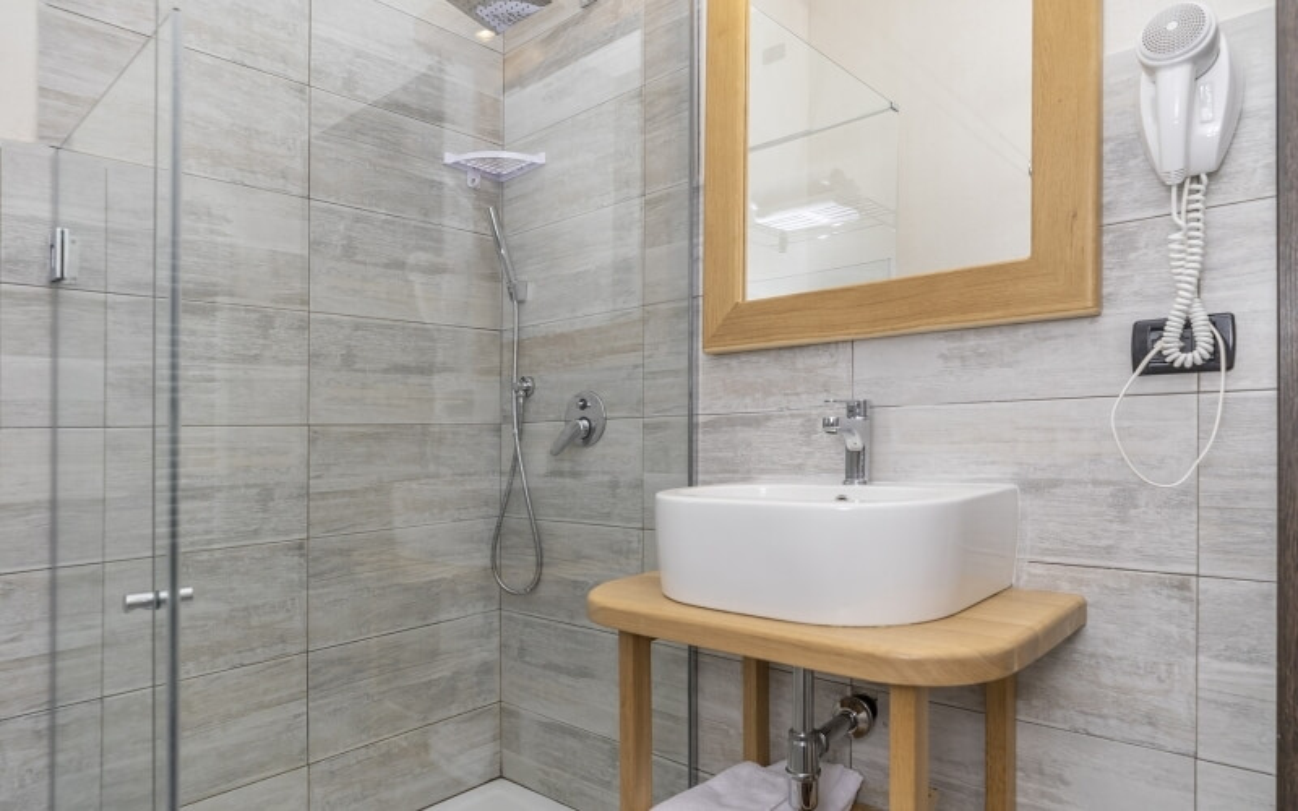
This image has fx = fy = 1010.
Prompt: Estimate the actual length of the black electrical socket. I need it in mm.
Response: 120 millimeters.

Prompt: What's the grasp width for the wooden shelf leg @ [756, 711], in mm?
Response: 38 millimeters.

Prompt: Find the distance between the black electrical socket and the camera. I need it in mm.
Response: 1178 millimeters.

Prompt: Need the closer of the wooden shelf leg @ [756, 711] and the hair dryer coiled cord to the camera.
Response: The hair dryer coiled cord.

